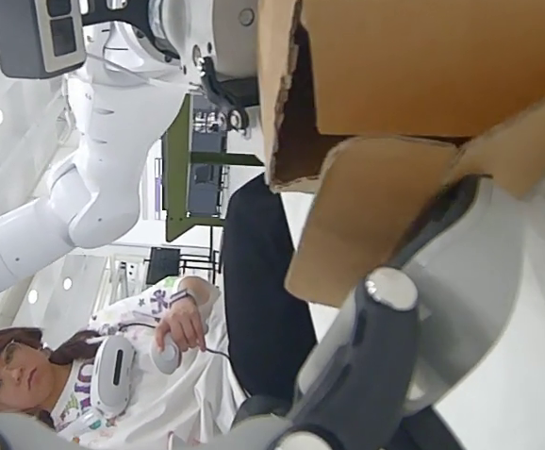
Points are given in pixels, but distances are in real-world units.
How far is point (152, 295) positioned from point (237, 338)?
0.28 m

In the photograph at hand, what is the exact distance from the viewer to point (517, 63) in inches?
4.44

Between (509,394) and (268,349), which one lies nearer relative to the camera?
(509,394)

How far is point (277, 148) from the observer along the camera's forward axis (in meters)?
0.14

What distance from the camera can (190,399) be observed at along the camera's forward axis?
925 mm

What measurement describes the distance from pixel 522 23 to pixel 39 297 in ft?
18.92

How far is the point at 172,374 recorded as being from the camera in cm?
93.7

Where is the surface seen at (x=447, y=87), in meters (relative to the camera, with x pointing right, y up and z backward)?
(0.042, 0.034, -0.116)

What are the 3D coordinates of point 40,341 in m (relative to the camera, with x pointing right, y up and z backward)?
(-0.517, -0.271, -0.973)

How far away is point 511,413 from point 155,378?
862 mm

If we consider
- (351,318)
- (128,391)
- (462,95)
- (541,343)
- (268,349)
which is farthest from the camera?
(128,391)

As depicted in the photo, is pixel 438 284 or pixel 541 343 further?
pixel 541 343

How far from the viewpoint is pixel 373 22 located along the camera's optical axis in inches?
4.06

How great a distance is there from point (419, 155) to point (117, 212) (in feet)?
1.60

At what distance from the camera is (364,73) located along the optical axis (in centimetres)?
11.2

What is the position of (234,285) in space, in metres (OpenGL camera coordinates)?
(-0.068, -0.101, -0.807)

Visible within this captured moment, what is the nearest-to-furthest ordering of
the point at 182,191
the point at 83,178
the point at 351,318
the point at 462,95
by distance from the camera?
the point at 351,318 < the point at 462,95 < the point at 83,178 < the point at 182,191

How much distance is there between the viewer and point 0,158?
578.6cm

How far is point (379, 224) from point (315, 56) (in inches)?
1.79

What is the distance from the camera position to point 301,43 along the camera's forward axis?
11.2 centimetres

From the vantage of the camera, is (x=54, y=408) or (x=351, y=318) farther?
(x=54, y=408)

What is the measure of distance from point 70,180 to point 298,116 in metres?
0.47

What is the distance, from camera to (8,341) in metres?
0.92
